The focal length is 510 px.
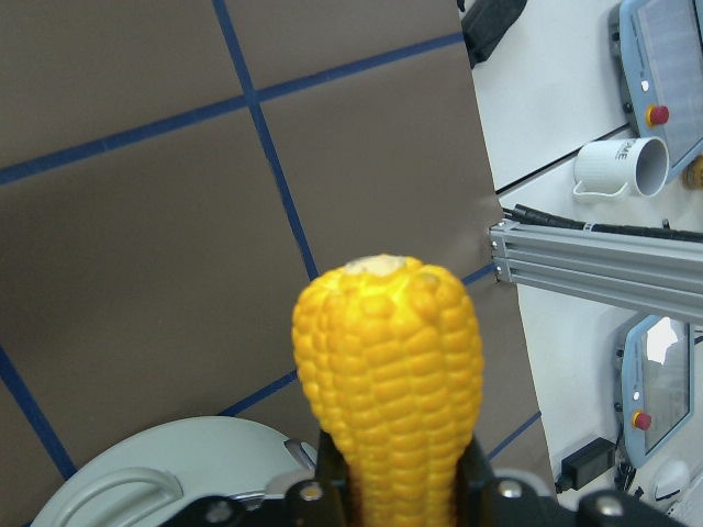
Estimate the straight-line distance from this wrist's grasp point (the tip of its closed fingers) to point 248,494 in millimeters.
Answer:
188

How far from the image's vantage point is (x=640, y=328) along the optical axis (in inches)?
33.37

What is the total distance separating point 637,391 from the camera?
87.0 centimetres

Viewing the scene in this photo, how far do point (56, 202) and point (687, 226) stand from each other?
0.988 m

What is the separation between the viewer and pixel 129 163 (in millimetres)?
369

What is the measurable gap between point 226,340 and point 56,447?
0.143 meters

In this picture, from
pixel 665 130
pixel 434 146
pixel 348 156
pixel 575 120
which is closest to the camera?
pixel 348 156

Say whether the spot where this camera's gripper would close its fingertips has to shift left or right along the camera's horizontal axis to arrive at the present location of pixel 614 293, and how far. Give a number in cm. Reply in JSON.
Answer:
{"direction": "right", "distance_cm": 22.1}

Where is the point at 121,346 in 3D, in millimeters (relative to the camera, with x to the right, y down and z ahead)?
(-178, 64, 385)

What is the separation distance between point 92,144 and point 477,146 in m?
0.364

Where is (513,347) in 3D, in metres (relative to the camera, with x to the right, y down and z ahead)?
(0.190, 0.103, 0.615)

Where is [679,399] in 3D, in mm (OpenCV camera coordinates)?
(610, 258, 955)

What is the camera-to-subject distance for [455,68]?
0.508 metres

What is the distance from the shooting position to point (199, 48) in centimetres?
38.2

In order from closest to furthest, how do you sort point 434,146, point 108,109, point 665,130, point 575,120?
1. point 108,109
2. point 434,146
3. point 575,120
4. point 665,130

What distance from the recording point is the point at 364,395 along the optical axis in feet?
0.391

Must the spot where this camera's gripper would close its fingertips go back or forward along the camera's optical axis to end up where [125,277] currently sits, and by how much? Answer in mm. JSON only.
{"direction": "forward", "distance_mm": 219}

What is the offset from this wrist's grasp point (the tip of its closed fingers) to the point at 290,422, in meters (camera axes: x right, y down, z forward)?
(-0.073, 0.090, 0.312)

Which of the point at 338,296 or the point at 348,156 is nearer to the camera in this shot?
the point at 338,296

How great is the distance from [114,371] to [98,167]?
6.01 inches

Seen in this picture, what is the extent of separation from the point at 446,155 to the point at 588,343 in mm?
468

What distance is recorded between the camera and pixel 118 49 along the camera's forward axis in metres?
0.354

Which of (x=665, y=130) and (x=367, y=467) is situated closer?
(x=367, y=467)

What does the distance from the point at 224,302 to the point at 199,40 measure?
0.205 metres

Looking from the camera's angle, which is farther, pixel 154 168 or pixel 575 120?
pixel 575 120

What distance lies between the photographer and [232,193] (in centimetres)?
41.1

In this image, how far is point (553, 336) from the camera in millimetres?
761
